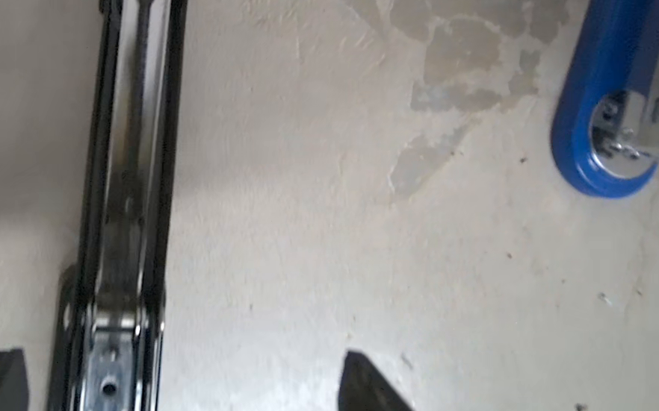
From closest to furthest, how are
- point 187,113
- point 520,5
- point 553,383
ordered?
point 187,113 < point 520,5 < point 553,383

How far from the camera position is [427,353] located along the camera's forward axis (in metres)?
0.200

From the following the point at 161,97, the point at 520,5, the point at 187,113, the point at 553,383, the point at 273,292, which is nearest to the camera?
the point at 161,97

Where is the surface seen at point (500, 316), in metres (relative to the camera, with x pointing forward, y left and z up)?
(0.209, -0.054, -0.033)

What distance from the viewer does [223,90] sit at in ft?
0.514

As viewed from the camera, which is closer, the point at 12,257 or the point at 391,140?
the point at 12,257

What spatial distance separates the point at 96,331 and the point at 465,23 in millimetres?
153

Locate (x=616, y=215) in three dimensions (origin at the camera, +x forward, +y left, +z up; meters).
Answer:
(0.224, -0.098, 0.000)

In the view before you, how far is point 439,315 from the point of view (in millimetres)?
200

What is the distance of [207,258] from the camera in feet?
0.534

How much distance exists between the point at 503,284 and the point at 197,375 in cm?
11.0

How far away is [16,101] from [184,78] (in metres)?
0.053

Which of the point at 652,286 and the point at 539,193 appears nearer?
the point at 539,193

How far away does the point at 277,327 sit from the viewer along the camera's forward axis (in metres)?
0.176

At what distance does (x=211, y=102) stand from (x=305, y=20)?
4.1 cm

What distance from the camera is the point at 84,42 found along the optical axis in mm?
136

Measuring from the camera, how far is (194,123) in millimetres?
154

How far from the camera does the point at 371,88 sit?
6.98 inches

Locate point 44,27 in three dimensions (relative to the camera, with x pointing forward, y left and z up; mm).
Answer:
(130, 84, 49)

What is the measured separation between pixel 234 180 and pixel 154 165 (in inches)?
1.36

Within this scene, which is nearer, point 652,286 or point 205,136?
point 205,136

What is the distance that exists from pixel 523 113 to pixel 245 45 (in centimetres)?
10.3

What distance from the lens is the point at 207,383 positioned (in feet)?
0.555
